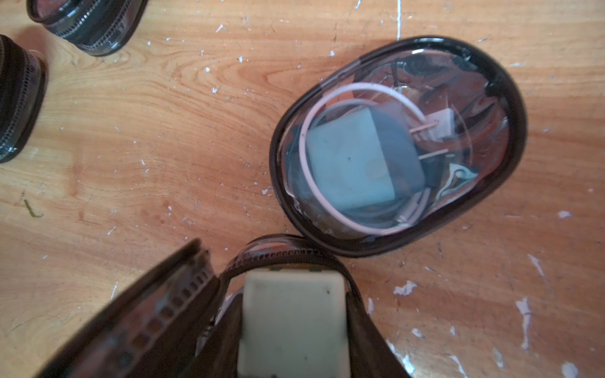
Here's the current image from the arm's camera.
Query: Should the gripper go down or up in the frame to widen its gap from the packed pouch @ (396, 147)?
Result: Down.
Query: To be placed on the pale cube plug @ (291, 320), does the packed pouch @ (396, 147) have to go down or up in the frame?
Result: Down.
Query: Which way along the left-right axis of the frame is the packed pouch @ (396, 147) from the hand?
Result: Right.
Query: Horizontal position check: is the packed pouch @ (396, 147) right or left of the pale cube plug @ (291, 320) in the image?
Result: Right.
Query: If the gripper moves 0.5 inches straight forward, do its fingertips undershoot the position level with the packed pouch @ (396, 147)? Yes or no?
Result: Yes.
